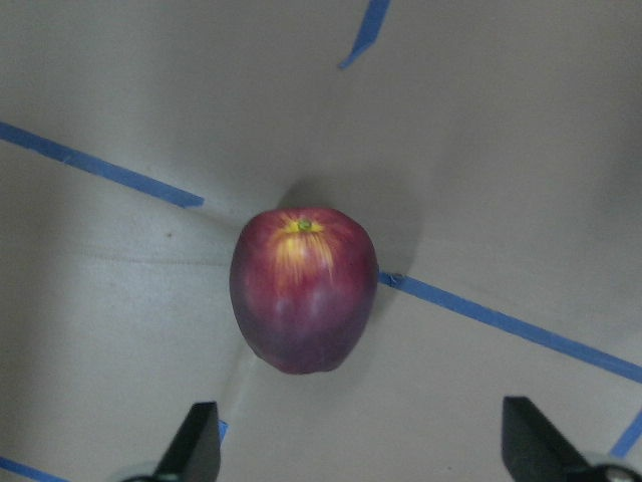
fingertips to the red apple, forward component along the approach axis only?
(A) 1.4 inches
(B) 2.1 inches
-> (B)
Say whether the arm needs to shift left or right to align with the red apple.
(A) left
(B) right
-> (A)
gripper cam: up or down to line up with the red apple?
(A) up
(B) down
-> (A)
